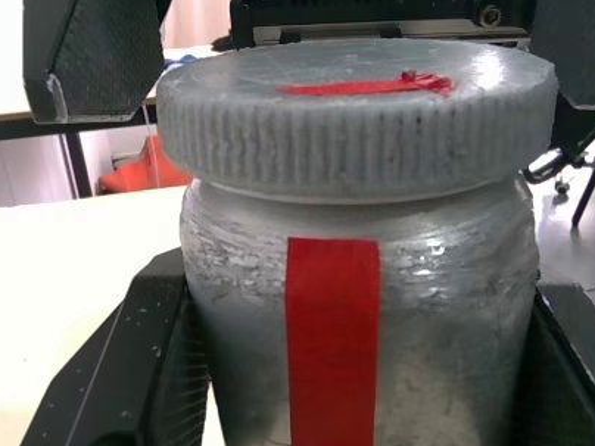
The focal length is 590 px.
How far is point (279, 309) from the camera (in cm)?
6.4
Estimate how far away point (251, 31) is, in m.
0.13
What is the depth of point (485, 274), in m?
0.06
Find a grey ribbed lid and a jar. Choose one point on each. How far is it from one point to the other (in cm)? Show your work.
Grey ribbed lid: at (245, 134), depth ≈ 5.8 cm
Jar: at (360, 248), depth ≈ 6.0 cm
Gap in the image plane ≈ 1.6 cm
Depth gap = 6.0 - 5.8 = 0.2 cm
Distance = √(gap in the image plane² + depth gap²) = √(1.6² + 0.2²) = 1.6 cm
